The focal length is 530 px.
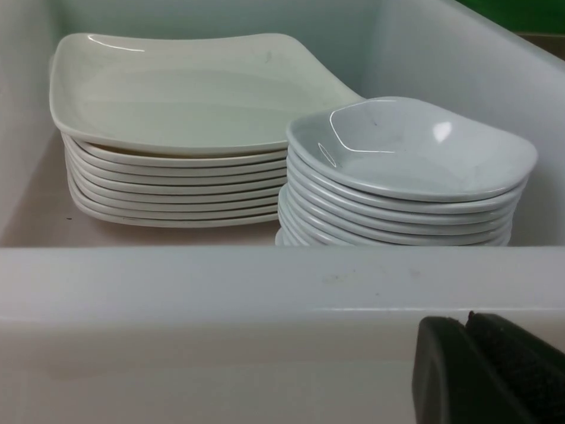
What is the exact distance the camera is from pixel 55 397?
14.9 centimetres

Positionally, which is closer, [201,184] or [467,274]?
[467,274]

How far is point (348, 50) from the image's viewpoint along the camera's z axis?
600 mm

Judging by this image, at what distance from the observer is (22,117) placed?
440 millimetres

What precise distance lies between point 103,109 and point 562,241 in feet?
1.08

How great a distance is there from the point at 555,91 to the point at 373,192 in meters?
0.14

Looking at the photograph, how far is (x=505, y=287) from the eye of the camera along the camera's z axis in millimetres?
157

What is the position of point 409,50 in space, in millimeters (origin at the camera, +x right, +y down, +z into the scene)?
(120, -153, 516)

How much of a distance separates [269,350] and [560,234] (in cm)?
22.5

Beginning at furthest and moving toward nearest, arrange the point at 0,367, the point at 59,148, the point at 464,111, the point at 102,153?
1. the point at 59,148
2. the point at 464,111
3. the point at 102,153
4. the point at 0,367

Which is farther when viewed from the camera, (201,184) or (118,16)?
(118,16)

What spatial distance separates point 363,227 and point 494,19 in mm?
472

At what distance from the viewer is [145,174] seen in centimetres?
34.5

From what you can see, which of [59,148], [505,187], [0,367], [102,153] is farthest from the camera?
[59,148]

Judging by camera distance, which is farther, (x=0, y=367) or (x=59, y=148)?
(x=59, y=148)

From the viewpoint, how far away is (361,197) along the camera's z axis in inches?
10.48

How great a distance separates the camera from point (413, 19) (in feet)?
1.69

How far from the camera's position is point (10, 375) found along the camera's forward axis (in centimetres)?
14.3

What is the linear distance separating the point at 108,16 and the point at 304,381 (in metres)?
0.51

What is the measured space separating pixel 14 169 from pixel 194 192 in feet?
0.54

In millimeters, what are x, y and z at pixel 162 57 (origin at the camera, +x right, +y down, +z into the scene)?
(-114, -147, 506)

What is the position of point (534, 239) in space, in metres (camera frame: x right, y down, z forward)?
(0.149, 0.016, 0.325)

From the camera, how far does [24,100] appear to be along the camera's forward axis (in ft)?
1.46
